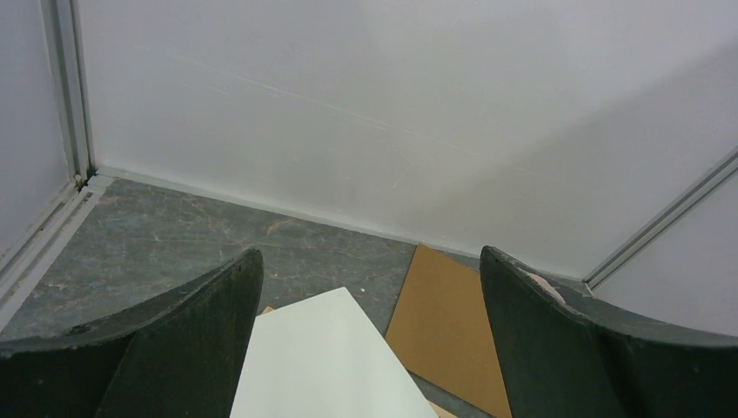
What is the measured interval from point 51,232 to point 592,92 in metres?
0.91

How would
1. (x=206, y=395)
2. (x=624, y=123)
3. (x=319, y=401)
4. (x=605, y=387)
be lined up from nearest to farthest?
(x=605, y=387) → (x=206, y=395) → (x=319, y=401) → (x=624, y=123)

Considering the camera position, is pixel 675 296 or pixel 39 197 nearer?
pixel 39 197

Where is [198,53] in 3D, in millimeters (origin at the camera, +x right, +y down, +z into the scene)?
(-270, -241, 573)

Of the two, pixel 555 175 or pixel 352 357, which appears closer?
pixel 352 357

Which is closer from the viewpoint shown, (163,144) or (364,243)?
(163,144)

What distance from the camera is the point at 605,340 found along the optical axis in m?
0.07

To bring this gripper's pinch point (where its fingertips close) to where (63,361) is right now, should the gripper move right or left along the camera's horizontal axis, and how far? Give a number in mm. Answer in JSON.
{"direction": "left", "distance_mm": 42}

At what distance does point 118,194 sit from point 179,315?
680 mm

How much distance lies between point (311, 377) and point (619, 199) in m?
0.75

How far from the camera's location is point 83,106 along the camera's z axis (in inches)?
23.72

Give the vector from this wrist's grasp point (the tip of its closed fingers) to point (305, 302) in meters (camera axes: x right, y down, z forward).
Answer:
(-0.110, 0.131, 0.461)

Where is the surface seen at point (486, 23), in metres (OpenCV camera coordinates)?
(0.171, -0.288, 0.577)

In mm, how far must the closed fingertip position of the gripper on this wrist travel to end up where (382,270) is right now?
599

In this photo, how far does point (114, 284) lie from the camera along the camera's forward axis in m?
0.52

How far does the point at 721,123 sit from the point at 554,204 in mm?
334

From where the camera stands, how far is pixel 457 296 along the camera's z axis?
76.2 cm

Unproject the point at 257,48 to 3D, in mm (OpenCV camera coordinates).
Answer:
(-181, -249, 576)

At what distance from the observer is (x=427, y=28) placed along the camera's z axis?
1.889ft

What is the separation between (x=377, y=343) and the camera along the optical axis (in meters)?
0.61

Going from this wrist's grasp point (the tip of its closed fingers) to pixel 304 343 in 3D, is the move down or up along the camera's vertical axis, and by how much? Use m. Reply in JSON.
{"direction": "down", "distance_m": 0.180}

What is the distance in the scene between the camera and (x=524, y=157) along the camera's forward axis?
0.74 meters

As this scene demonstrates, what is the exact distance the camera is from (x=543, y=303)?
3.70 inches

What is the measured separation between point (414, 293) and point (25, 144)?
65.2 centimetres

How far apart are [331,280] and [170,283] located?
255mm

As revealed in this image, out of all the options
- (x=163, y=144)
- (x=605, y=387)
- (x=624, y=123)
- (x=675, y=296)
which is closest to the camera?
(x=605, y=387)

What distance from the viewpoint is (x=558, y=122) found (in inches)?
27.52
